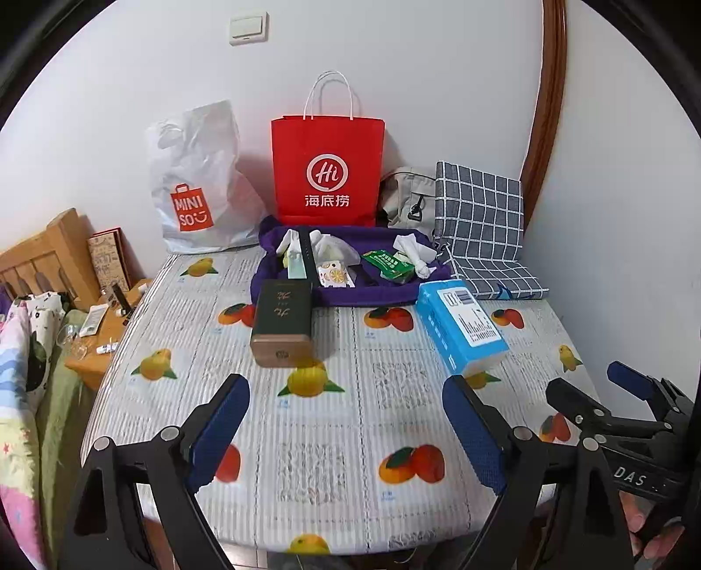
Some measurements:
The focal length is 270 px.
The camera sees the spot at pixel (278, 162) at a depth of 49 cm.
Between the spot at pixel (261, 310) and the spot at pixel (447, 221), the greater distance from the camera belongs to the spot at pixel (447, 221).
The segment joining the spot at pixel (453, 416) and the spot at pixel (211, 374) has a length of 34 cm.
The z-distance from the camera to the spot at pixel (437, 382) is 36 cm.
